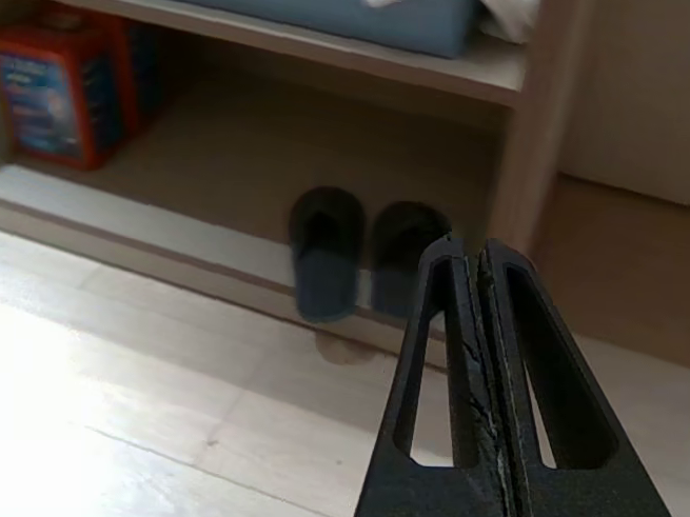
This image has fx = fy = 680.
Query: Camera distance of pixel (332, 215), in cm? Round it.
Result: The depth is 99 centimetres.
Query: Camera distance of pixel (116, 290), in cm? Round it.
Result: The depth is 104 centimetres.
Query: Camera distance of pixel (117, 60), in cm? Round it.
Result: The depth is 112 centimetres.
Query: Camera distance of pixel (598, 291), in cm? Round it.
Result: The depth is 103 centimetres.
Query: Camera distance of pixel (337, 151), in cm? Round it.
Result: The depth is 117 centimetres.
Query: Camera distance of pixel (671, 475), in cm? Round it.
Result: The depth is 80 centimetres.
